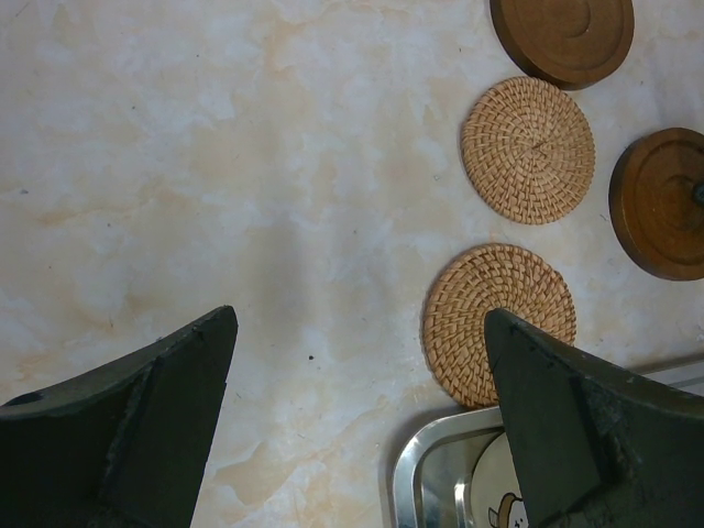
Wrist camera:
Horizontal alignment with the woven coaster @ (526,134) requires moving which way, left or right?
Right
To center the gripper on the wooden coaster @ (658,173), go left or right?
Right
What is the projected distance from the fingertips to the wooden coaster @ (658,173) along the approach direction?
164 mm
